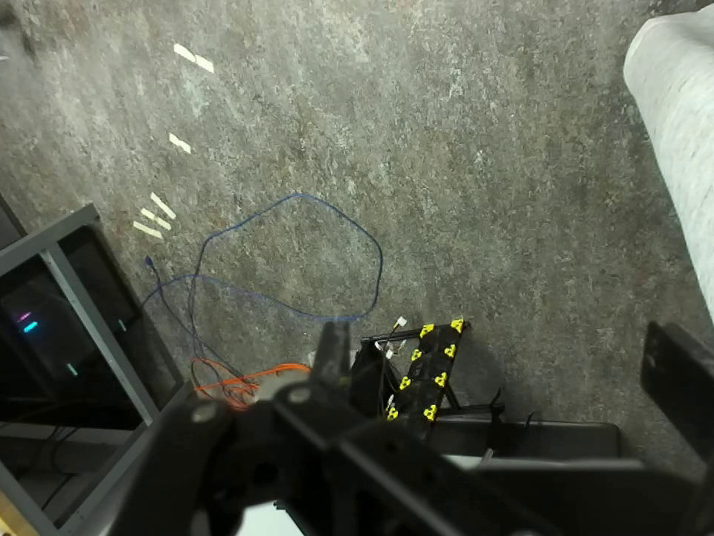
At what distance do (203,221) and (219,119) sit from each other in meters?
0.39

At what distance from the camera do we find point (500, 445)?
1685 millimetres

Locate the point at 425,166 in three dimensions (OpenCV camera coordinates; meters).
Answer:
(0.186, -0.273, 1.459)

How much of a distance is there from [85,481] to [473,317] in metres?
1.56

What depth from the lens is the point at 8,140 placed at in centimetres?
200.6

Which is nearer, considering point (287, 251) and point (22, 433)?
point (287, 251)

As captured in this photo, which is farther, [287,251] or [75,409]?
[75,409]

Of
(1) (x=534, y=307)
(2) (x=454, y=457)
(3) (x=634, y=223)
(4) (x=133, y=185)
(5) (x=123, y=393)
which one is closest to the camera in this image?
(3) (x=634, y=223)

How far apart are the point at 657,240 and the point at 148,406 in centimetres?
191.8

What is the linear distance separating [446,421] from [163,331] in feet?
3.97

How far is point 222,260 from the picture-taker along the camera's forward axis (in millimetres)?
1940

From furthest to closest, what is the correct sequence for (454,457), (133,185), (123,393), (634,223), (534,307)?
(123,393), (133,185), (454,457), (534,307), (634,223)

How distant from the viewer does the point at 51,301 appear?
2.02 metres

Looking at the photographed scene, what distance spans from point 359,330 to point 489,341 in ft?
1.46

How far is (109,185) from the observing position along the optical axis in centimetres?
195.0

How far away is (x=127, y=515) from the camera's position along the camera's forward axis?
3.29 inches

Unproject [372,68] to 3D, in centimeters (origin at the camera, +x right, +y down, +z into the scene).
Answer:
(4.1, -50.3, 137.5)

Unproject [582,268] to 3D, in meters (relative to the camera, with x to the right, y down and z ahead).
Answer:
(0.608, 0.001, 1.439)

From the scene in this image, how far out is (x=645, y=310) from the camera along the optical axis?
143.2cm

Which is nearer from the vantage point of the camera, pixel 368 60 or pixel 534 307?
pixel 368 60

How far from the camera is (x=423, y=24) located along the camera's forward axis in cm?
127.4

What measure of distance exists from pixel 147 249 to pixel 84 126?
46.6cm

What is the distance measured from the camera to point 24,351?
1.93 metres
